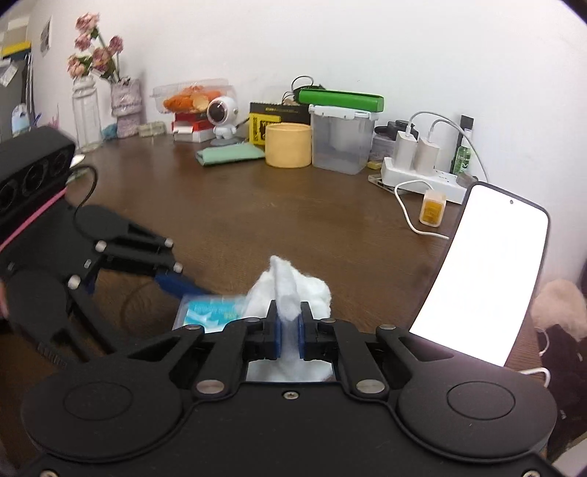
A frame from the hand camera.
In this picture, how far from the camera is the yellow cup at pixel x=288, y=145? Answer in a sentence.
Along the camera's viewing axis, the yellow cup at pixel x=288, y=145 is 530 millimetres out.

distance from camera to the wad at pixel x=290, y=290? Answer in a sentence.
The range from the camera to the wad at pixel x=290, y=290 is 143 millimetres.

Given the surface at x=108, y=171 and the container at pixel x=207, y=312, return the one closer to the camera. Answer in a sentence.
Between the surface at x=108, y=171 and the container at pixel x=207, y=312, the one that comes first in depth is the container at pixel x=207, y=312.

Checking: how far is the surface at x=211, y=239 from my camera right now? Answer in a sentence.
From where the picture was taken, the surface at x=211, y=239 is about 323 millimetres away.

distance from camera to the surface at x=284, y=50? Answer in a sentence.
Seen from the camera, the surface at x=284, y=50 lies at a depth of 616 millimetres.

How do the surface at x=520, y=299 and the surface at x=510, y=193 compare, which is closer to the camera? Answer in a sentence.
When the surface at x=520, y=299 and the surface at x=510, y=193 are compared by distance to the camera, the closer is the surface at x=520, y=299.

